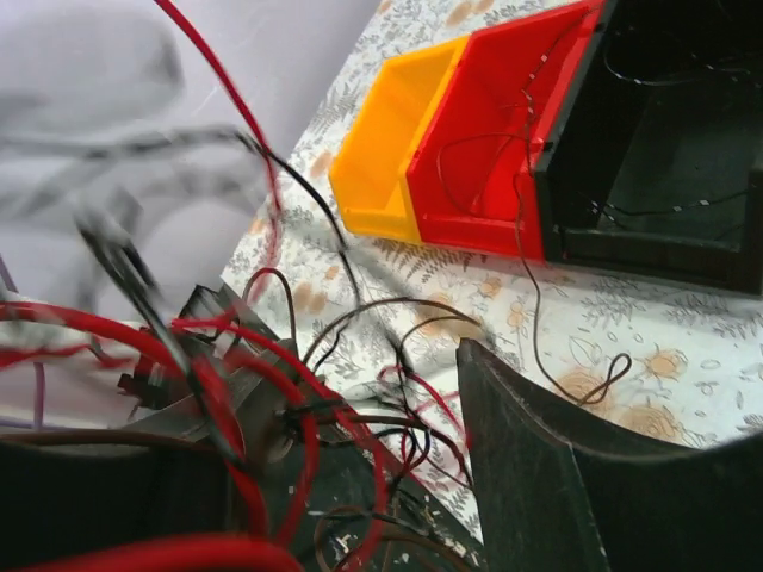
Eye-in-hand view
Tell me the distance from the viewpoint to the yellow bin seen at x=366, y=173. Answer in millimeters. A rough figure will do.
approximately 489 mm
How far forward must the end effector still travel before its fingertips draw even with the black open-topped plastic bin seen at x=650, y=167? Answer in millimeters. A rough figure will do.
approximately 186 mm
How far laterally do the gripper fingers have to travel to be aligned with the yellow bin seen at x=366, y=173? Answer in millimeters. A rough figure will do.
16 mm to the left
